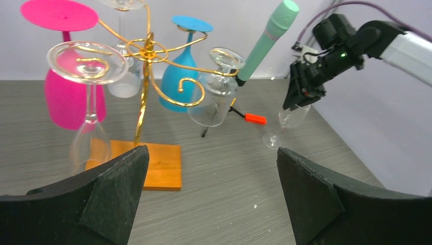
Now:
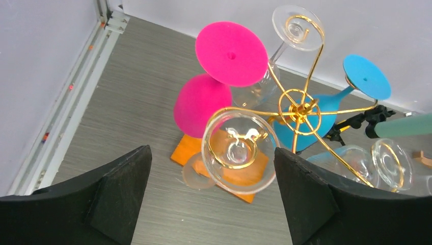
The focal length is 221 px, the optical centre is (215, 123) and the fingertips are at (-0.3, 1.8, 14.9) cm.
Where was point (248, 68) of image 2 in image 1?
[82, 21]
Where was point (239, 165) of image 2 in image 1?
[95, 73]
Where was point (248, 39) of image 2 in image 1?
[75, 6]
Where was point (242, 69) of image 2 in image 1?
[77, 22]
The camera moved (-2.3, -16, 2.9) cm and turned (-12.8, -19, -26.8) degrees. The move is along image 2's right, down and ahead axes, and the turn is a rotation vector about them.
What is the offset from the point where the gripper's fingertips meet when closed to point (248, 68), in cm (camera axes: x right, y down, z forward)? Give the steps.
Same point in image 1: (82, 21)
Lens distortion: small
Corrected for the turn = (82, 21) rotated by (12.8, 19, 26.8) degrees = (225, -69)
Shift in y = -69 - 68 = -137 px
Pixels from centre = -69 - 123 = -192 px
Depth = (focal length * move down - pixels from centre * move ahead) / shift = (221 * (-16) - (-192) * 2.9) / (-137) = (-3536 - (-556.8)) / (-137) = -2979.2 / (-137) = 21.7 cm
Right of the camera = (x - centre x) * depth / focal length = (248 - 215) * 21.7 / 221 = 3.2 cm
Down from the camera = (y - centre y) * depth / focal length = (68 - 123) * 21.7 / 221 = -5.4 cm
From the fingertips = (right, down, depth) - fingertips = (3.2, -5.4, 21.7) - (-0.3, 1.8, 14.9) = (3.5, -7.2, 6.8) cm
Would the fingertips close on that exact spot? no
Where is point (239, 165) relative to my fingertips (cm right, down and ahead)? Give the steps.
Same point in image 1: (95, 73)
Lens distortion: small
Corrected for the turn = (95, 73) rotated by (12.8, 19, 26.8) degrees = (214, -7)
Shift in y = -7 - 165 = -172 px
Pixels from centre = -7 - 123 = -130 px
Depth = (focal length * move down - pixels from centre * move ahead) / shift = (221 * (-16) - (-130) * 2.9) / (-172) = (-3536 - (-377)) / (-172) = -3159 / (-172) = 18.4 cm
Right of the camera = (x - centre x) * depth / focal length = (239 - 215) * 18.4 / 221 = 2.0 cm
Down from the camera = (y - centre y) * depth / focal length = (165 - 123) * 18.4 / 221 = 3.5 cm
From the fingertips = (right, down, depth) - fingertips = (2.0, 3.5, 18.4) - (-0.3, 1.8, 14.9) = (2.3, 1.7, 3.5) cm
Would the fingertips close on that exact spot? no
